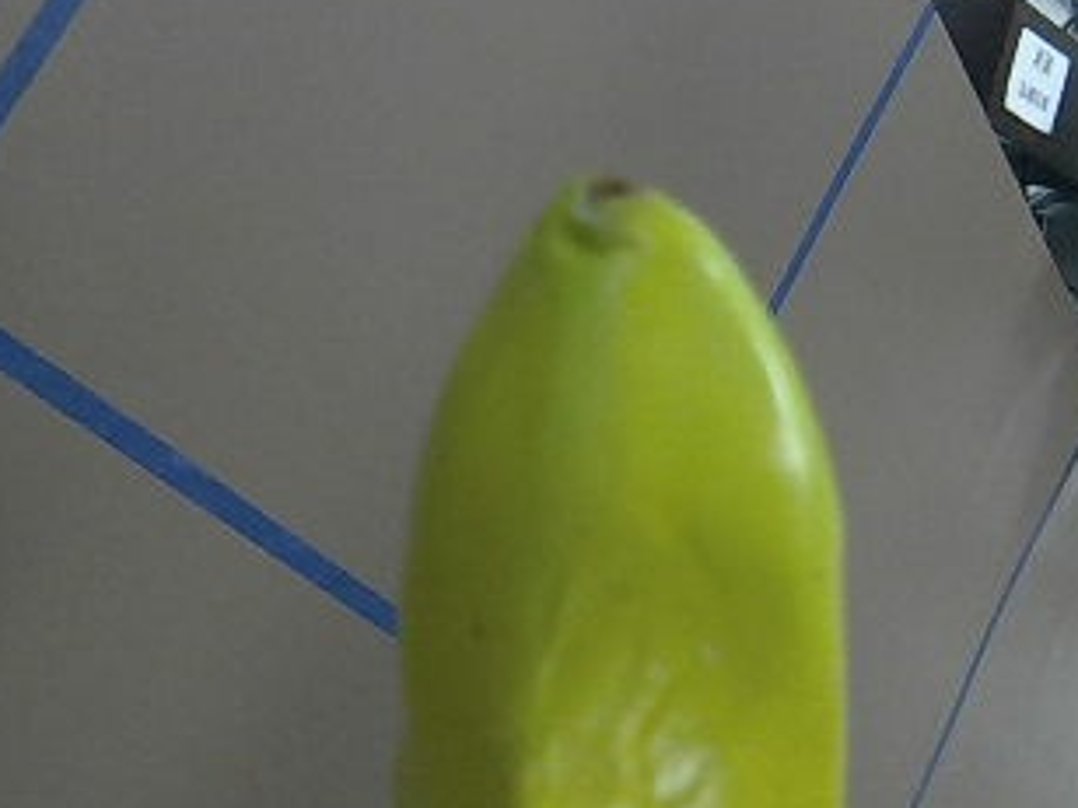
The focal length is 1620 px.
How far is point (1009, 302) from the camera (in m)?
0.945
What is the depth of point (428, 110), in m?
0.559
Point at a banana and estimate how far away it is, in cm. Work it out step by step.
Position in the image: (621, 603)
Endpoints: (402, 604), (842, 639)
Size in the image = √((842 - 402)² + (639 - 604)²) = 441 px
True size ≈ 3.6 cm
Depth = focal length · true size / size in the image = 1620 · 3.6 / 441 = 13.2 cm
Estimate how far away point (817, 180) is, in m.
0.757
